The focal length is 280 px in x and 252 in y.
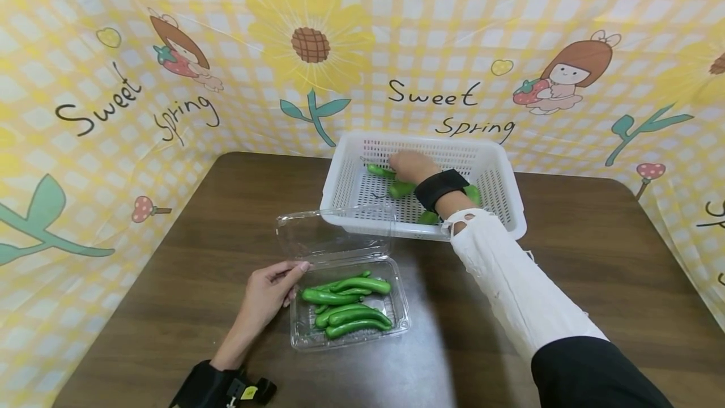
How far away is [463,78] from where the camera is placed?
0.452 meters

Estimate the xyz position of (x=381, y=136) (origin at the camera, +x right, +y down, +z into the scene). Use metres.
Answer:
(0.018, -0.167, 0.614)

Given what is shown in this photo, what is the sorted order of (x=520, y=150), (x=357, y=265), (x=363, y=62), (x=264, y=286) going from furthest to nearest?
(x=520, y=150) → (x=357, y=265) → (x=363, y=62) → (x=264, y=286)

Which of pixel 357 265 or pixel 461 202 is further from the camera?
pixel 357 265

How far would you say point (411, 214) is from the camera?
0.594 metres

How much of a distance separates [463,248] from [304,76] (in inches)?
15.41

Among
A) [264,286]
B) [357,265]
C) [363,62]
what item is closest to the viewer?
[264,286]

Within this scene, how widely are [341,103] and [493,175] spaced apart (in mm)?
348

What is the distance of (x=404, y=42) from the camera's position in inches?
15.83

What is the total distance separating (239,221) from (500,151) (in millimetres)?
570

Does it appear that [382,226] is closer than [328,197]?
Yes

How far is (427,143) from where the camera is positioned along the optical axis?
61.5 centimetres

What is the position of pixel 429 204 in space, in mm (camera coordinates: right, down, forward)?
(88, 1, 433)

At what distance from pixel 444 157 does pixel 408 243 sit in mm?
244

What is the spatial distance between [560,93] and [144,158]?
730mm

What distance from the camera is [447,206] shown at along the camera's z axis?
0.410 m

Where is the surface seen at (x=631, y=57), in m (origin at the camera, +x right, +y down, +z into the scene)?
(0.384, -0.242, 0.411)

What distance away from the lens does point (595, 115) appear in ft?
1.659

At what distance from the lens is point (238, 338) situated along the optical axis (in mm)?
357

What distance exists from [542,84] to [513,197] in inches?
8.52

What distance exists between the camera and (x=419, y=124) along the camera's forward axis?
568 millimetres

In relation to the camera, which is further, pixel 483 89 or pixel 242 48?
pixel 483 89

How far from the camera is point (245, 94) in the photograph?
1.642 ft
